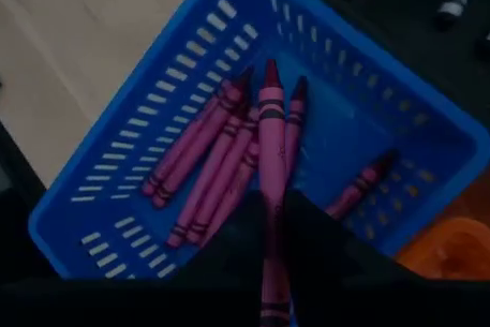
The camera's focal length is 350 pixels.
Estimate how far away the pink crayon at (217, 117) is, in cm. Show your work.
Real span ~ 9.1 cm
Endpoints: (155, 206), (252, 68)
Span in pixels = sqrt((252 - 155)**2 + (206 - 68)**2) = 169 px
Depth = focal length * real span / span in pixels = 350 * 9.1 / 169 = 18.8 cm
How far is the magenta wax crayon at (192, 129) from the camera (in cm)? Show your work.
Real span ~ 7.7 cm
Endpoints: (144, 194), (229, 80)
Span in pixels = sqrt((229 - 144)**2 + (194 - 80)**2) = 142 px
Depth = focal length * real span / span in pixels = 350 * 7.7 / 142 = 19.0 cm
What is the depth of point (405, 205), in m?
0.116
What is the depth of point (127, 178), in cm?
18.1
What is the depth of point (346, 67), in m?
0.130
